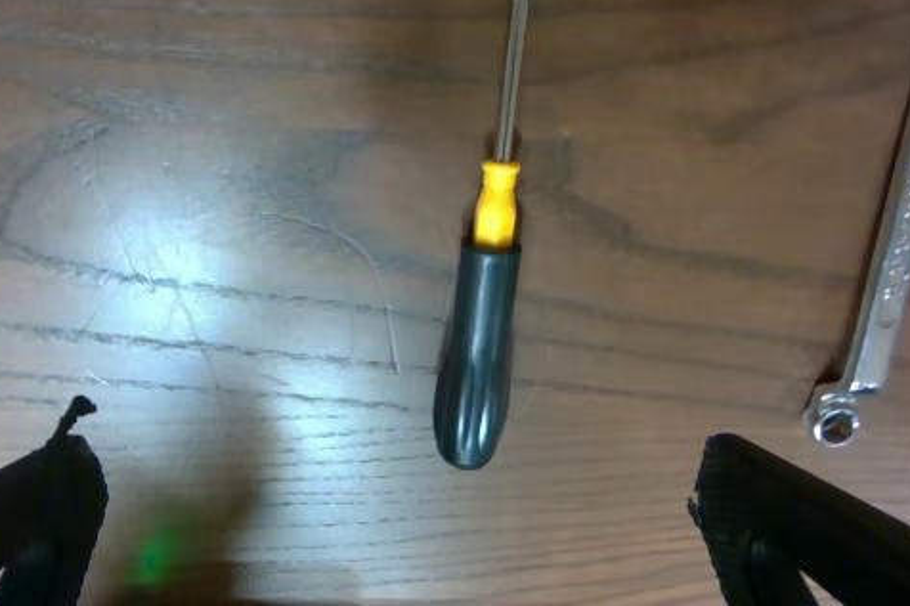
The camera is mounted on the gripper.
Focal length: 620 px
**Is the screwdriver at (473, 373) leftward or rightward of the gripper?**
Right.

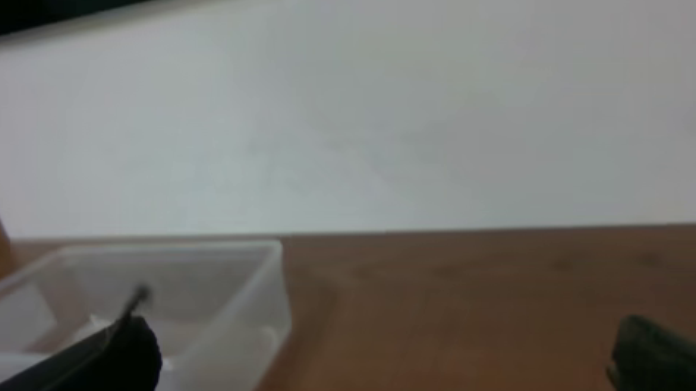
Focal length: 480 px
**Is the container at (217, 339) leftward or rightward of the gripper?**
Left.

